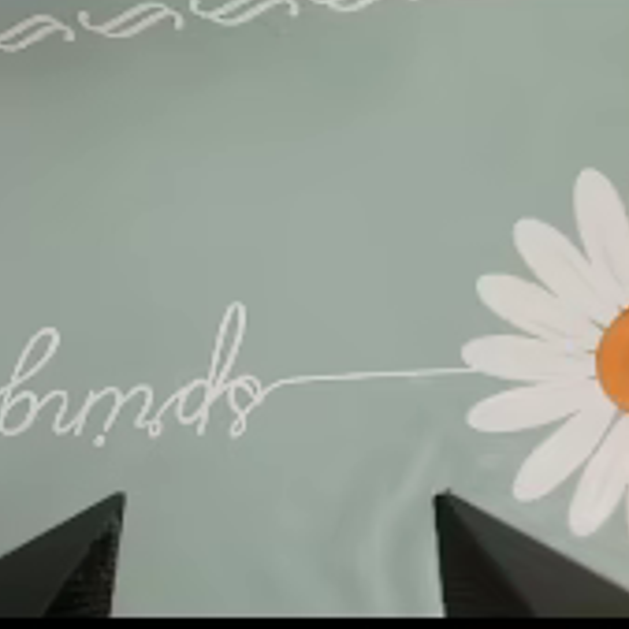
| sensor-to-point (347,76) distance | 262 mm |
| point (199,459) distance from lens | 286 mm |
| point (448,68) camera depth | 259 mm |
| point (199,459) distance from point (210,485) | 10 mm |
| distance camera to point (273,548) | 289 mm |
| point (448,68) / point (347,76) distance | 30 mm |
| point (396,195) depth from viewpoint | 266 mm |
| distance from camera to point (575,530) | 280 mm |
